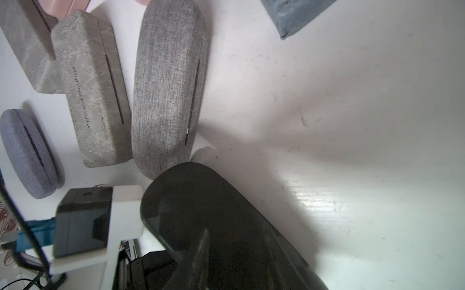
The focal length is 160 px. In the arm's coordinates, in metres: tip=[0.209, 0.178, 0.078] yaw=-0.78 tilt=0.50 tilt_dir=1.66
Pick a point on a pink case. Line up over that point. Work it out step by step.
Pink case: pixel (58, 8)
Spot straight below the gripper: (260, 189)
Gap right in the image: about -0.245 m
Gap up in the image: about 0.184 m
Image right, in the arm's axes = (cos(yaw), sin(yaw)) = (cos(-0.78), sin(-0.78)) = (0.711, -0.703)
Image up, in the arm's axes = (-sin(yaw), cos(yaw)) = (0.703, 0.711)
Move = gap right * image right + gap up * image up = -0.245 * (0.711, -0.703) + 0.184 * (0.703, 0.711) = (-0.045, 0.303) m
New position = tip + move = (0.209, 0.178) + (-0.045, 0.303) = (0.164, 0.481) m
Length of the move = sqrt((-0.045)^2 + 0.303^2) = 0.306 m
Lined up before moving (within 0.02 m)? 0.306 >= 0.02, so no
